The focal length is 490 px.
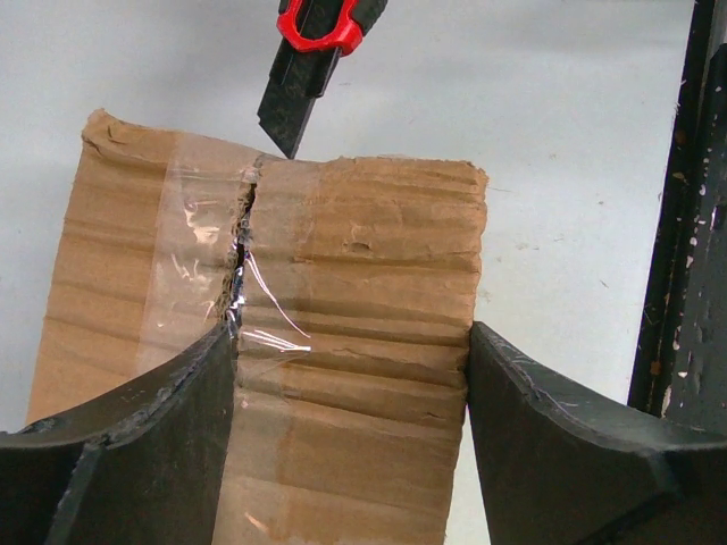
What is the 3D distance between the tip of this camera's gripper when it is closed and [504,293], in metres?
0.210

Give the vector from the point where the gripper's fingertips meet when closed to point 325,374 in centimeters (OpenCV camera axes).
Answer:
(-0.8, 1.0, -1.3)

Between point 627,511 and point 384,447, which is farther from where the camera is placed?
point 384,447

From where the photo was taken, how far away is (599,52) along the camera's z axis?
0.337 m

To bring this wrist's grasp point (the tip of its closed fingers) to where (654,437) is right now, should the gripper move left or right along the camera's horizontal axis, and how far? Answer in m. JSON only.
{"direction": "right", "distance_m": 0.041}

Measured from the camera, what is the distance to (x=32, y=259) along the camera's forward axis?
0.441 metres

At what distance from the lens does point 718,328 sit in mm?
299

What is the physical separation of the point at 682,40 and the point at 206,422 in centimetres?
38.0

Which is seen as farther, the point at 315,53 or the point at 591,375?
the point at 591,375

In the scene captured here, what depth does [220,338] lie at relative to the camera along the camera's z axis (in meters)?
0.126

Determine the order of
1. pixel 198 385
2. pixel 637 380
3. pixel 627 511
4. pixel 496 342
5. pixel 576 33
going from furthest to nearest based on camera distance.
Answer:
1. pixel 576 33
2. pixel 637 380
3. pixel 496 342
4. pixel 198 385
5. pixel 627 511

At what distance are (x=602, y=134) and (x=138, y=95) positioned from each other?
38.2 centimetres

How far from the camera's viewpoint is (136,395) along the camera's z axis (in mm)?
89

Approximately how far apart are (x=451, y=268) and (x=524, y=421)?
0.165 ft

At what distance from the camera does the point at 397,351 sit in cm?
13.3

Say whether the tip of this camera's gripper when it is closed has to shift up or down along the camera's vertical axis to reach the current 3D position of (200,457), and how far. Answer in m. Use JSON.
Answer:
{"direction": "down", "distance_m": 0.021}

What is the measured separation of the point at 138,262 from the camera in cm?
15.0

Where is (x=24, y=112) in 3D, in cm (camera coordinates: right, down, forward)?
(-32.5, -15.3, 46.3)

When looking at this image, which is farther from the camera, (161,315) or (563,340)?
(563,340)

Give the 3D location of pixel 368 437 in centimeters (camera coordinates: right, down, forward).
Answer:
(0.1, 4.5, 13.4)

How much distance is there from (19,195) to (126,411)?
477 mm

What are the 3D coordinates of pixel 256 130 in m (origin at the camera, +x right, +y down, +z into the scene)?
(-0.088, -0.116, 0.398)

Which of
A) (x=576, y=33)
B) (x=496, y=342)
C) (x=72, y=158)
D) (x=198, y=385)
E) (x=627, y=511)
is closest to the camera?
(x=627, y=511)

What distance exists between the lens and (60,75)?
0.457 meters

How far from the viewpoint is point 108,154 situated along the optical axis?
15.3cm

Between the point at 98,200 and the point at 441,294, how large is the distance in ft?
0.364

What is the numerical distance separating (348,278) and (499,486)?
64 millimetres
